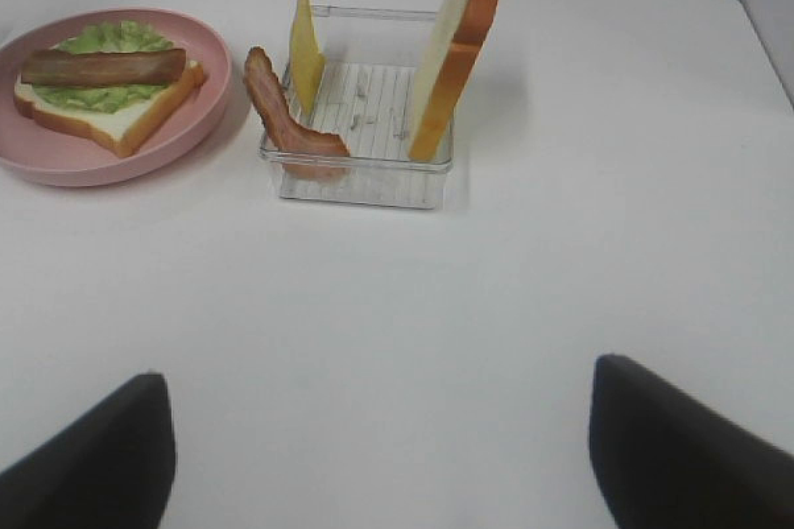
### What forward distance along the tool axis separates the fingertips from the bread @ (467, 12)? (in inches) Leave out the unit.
13.3

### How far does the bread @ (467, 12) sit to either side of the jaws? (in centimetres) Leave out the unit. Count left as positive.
-6.8

